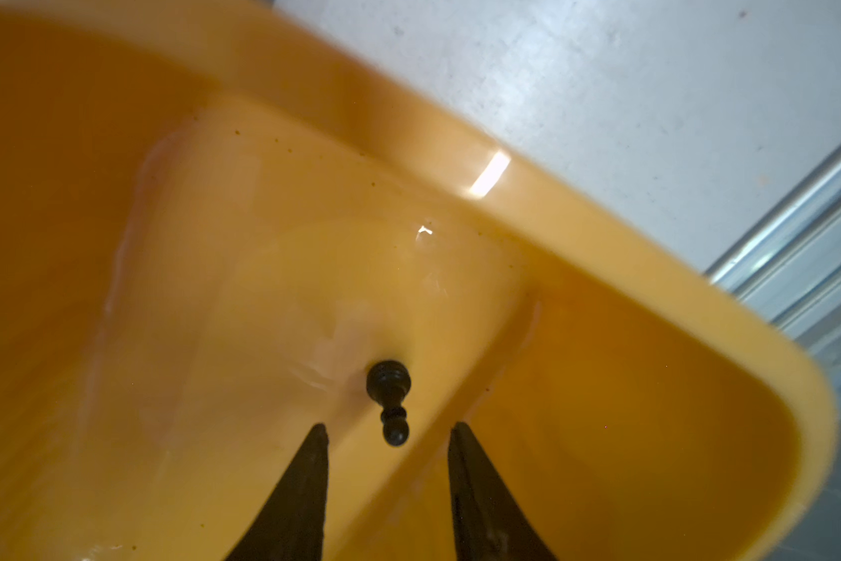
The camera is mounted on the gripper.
Query: In the wrist view, how should the gripper be shifted to sit in line with the black pawn? Reply in plain English.
Result: To face the black pawn head-on, the hand should translate 0.2 cm right and 0.2 cm up.
Query: If the hand keeps moving straight where it points, how far until the fingertips are level with the black pawn? Reply in plain English.
Result: Ignoring sideways offset, the black pawn is ahead of the fingertips along the approach axis by 2.3 cm.
